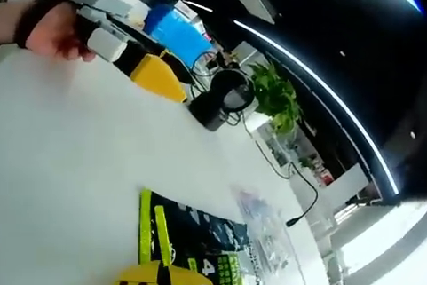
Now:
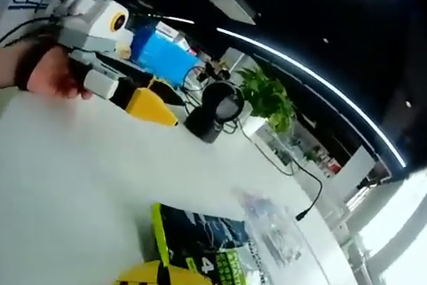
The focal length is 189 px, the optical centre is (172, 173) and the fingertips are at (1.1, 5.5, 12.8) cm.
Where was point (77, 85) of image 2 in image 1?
[80, 45]
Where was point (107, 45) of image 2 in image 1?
[120, 8]
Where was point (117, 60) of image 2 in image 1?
[128, 26]
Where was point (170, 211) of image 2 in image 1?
[165, 203]
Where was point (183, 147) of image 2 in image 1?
[185, 133]
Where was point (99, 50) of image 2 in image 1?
[111, 11]
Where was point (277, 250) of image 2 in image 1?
[265, 256]
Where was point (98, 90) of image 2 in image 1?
[103, 51]
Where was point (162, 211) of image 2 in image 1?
[154, 201]
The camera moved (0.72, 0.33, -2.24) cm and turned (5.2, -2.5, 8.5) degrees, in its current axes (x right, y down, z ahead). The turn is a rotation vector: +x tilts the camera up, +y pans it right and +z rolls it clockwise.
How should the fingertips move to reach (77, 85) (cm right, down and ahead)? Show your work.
Match in image 1: (80, 45)
Lens distortion: too large to triangulate
Estimated depth ≈ 18.0 cm
Right of the camera ≈ -11.0 cm
Down from the camera ≈ -10.1 cm
From the fingertips = (right, down, depth) - fingertips = (-11.0, -10.1, 18.0) - (1.1, 5.5, 12.8) = (-12.1, -15.6, 5.2) cm
If I closed now, would that point be between the fingertips? no
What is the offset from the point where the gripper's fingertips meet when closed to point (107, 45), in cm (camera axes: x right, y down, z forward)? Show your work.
Match in image 1: (120, 8)
Lens distortion: too large to triangulate
Estimated depth ≈ 18.4 cm
Right of the camera ≈ -8.1 cm
Down from the camera ≈ -15.8 cm
From the fingertips = (right, down, depth) - fingertips = (-8.1, -15.8, 18.4) - (1.1, 5.5, 12.8) = (-9.2, -21.3, 5.6) cm
If I closed now, would that point be between the fingertips? no
